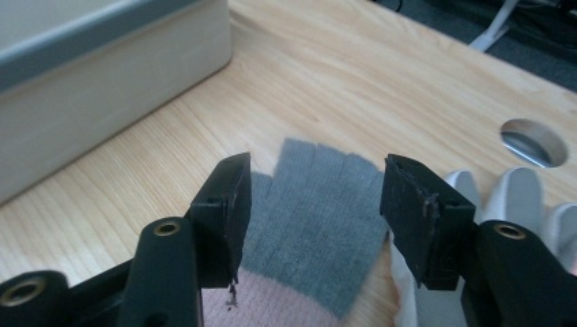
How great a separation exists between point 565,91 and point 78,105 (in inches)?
15.79

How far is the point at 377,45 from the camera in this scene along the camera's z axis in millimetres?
305

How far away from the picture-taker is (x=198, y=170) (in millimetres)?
217

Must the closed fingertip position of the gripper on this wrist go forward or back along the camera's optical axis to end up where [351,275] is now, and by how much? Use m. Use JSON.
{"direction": "forward", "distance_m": 0.053}

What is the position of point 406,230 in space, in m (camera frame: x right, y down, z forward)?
(0.034, 0.019, 0.085)

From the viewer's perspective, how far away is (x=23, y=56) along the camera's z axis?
15.4 centimetres

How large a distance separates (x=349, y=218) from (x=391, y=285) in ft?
0.149

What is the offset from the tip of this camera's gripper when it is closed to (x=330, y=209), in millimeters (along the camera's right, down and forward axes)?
(18, 23, 76)

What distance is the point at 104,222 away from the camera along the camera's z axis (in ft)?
0.637

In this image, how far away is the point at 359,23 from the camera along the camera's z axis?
0.327 m

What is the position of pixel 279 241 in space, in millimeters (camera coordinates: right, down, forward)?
(-5, 47, 176)

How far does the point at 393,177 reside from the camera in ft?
0.302

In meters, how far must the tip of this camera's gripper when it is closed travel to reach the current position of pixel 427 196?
0.046

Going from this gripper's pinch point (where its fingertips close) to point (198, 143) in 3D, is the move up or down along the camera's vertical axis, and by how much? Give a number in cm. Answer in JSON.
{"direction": "up", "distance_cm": 2.2}

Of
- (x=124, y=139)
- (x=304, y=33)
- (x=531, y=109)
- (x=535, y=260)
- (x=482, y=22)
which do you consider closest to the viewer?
(x=535, y=260)

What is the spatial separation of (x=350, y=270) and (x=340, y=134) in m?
0.110

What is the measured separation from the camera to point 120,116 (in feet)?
0.733

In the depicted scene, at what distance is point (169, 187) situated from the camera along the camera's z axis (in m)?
0.209

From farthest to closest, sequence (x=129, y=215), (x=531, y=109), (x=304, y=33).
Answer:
1. (x=304, y=33)
2. (x=531, y=109)
3. (x=129, y=215)

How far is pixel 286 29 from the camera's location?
0.319 meters

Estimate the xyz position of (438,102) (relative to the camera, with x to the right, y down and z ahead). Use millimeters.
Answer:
(133, -53, 260)

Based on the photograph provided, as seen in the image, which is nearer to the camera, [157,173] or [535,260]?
[535,260]

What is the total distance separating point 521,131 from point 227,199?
27.1cm

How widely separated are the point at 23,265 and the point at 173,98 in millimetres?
154

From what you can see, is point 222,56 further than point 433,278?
Yes

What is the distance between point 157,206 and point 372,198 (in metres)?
0.145
